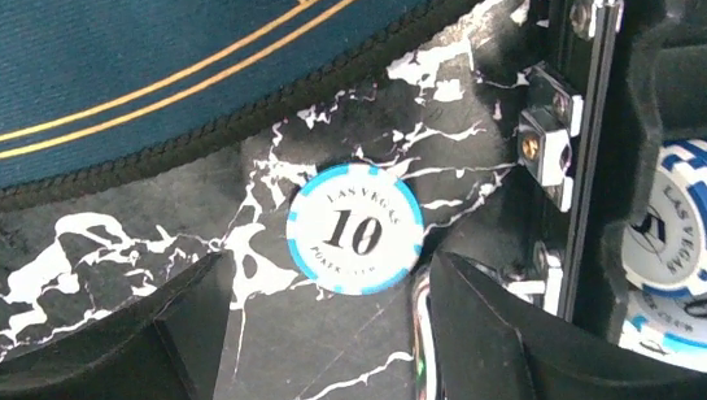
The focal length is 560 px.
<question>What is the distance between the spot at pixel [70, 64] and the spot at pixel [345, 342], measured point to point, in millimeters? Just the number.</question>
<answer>125</answer>
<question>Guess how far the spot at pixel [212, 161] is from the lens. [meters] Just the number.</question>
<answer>0.159</answer>
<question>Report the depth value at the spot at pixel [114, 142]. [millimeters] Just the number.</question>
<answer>149</answer>
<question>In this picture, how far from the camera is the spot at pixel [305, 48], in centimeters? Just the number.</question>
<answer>13.8</answer>
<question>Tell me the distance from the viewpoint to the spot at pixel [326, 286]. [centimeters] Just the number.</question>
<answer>18.2</answer>
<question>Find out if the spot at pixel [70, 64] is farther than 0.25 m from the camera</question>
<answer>No.</answer>
